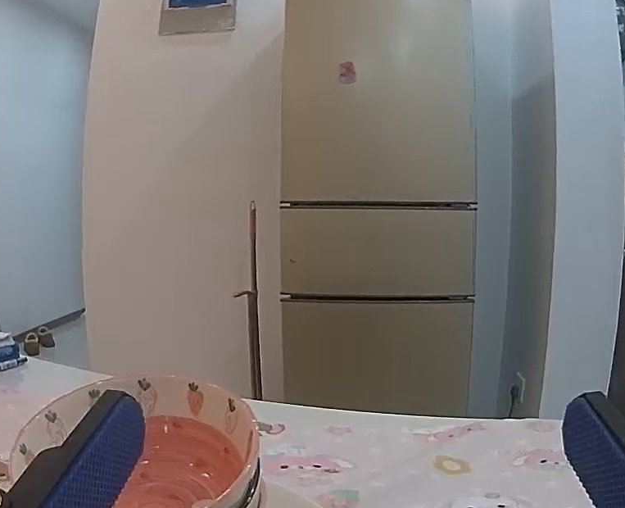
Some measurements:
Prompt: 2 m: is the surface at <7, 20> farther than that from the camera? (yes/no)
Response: yes

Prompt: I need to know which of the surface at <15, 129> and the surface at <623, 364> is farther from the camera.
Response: the surface at <15, 129>

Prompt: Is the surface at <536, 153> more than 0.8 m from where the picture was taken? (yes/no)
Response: yes

